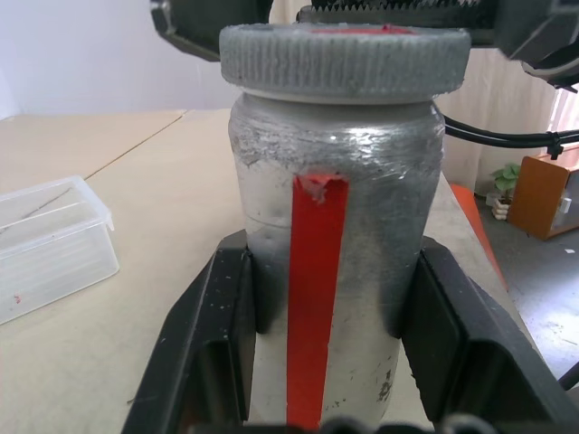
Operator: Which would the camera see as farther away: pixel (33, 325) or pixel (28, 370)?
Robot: pixel (33, 325)
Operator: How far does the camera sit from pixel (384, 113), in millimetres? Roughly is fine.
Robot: 60 millimetres
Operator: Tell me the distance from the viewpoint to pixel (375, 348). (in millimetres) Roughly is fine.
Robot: 81 millimetres
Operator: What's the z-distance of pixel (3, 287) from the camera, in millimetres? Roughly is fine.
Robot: 209 millimetres
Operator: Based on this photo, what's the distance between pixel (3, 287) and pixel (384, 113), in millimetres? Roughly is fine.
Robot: 245 millimetres
